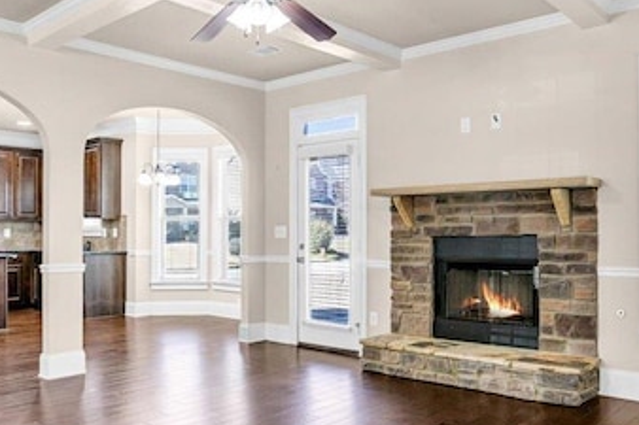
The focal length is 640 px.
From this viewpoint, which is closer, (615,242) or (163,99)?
(615,242)

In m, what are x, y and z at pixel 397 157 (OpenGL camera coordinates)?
(0.74, 0.52, -6.04)

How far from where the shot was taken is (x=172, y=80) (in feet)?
20.8

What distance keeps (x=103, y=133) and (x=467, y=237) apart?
6.20m

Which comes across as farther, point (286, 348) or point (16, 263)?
point (16, 263)

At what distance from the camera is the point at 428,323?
5.75m

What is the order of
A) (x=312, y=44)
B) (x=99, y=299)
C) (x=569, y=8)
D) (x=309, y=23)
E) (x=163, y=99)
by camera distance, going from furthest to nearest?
(x=99, y=299), (x=163, y=99), (x=312, y=44), (x=569, y=8), (x=309, y=23)

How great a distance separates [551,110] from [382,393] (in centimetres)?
256

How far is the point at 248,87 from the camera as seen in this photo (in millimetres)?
7043

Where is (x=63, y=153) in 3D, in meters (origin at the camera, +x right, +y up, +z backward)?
(-2.17, 0.50, -5.45)

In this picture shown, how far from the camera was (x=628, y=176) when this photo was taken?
15.2 ft

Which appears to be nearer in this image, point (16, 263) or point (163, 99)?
point (163, 99)

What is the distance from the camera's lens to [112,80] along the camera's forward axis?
19.0 feet

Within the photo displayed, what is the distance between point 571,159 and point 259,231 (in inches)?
139

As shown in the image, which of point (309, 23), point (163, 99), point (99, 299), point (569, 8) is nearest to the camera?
point (309, 23)

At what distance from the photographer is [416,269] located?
229 inches

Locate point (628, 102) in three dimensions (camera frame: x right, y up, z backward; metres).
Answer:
(2.24, 0.79, -4.65)

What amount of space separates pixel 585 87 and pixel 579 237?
1.14 meters

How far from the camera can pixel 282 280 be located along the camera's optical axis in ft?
23.2

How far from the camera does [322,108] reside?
6.68 m

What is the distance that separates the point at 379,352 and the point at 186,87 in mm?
3223

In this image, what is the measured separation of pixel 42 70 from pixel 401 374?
3898 millimetres

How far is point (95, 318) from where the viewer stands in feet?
29.4
